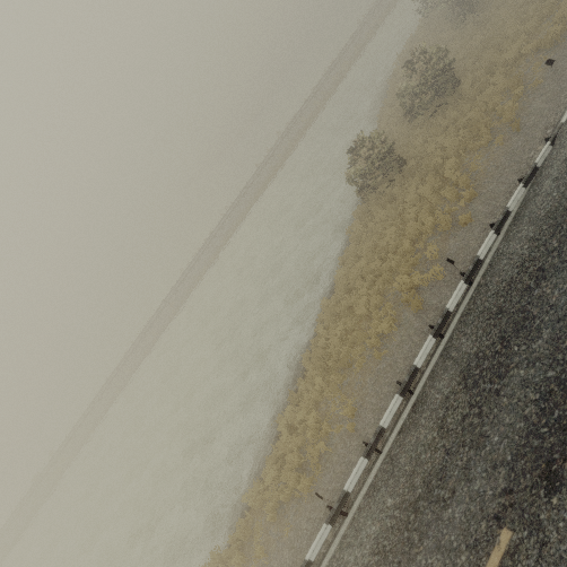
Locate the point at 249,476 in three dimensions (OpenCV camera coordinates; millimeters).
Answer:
(-1436, 8065, 15214)

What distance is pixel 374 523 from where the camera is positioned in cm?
964

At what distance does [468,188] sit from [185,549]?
1946 centimetres

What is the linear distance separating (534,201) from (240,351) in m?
16.9

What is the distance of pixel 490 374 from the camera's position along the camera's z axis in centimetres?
944

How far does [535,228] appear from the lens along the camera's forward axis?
10864 mm

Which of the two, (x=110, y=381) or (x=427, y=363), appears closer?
(x=427, y=363)

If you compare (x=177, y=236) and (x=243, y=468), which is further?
(x=177, y=236)

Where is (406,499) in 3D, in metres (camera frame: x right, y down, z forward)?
(3.19, 5.63, 9.34)

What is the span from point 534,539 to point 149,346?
34306 mm

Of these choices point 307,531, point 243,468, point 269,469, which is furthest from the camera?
point 243,468

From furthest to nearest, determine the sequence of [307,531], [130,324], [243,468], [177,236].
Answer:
[177,236] > [130,324] > [243,468] > [307,531]

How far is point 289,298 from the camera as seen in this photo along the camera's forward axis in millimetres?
21376

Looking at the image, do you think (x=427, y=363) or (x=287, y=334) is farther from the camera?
(x=287, y=334)

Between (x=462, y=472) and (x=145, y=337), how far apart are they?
3399 cm

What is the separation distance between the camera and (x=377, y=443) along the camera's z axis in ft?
33.6
